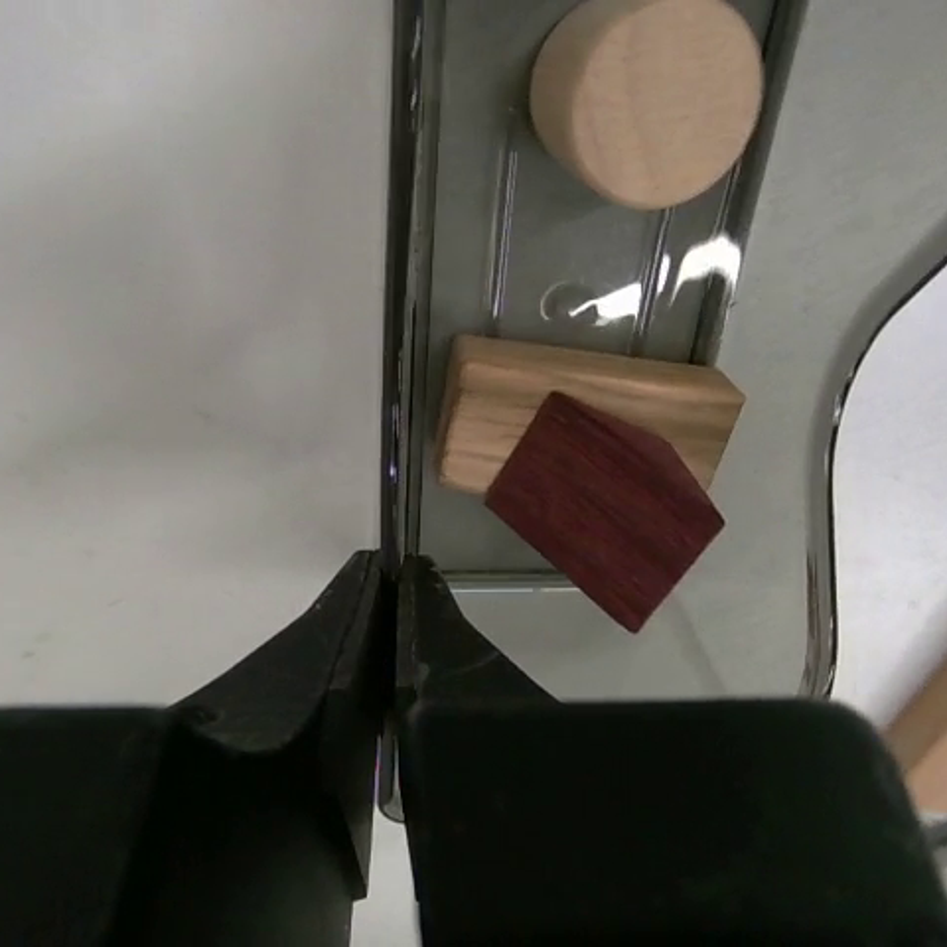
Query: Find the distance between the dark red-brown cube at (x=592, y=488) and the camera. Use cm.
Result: About 14.9 centimeters from the camera.
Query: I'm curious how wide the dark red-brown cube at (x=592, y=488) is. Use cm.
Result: Something like 4.0 centimeters.
